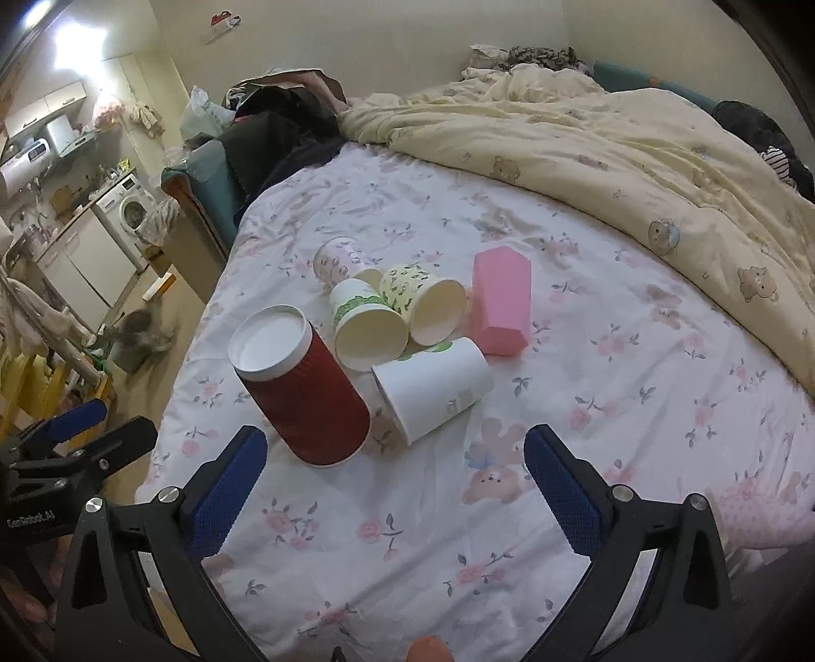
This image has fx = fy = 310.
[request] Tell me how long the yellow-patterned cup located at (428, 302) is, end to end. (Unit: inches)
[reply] 3.3
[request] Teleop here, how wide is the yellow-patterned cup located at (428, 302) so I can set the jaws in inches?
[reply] 2.2
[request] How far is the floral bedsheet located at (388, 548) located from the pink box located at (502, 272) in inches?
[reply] 10.3
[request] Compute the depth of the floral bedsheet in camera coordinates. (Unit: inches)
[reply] 7.8
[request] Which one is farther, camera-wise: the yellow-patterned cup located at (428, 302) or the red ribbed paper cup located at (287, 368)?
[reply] yellow-patterned cup
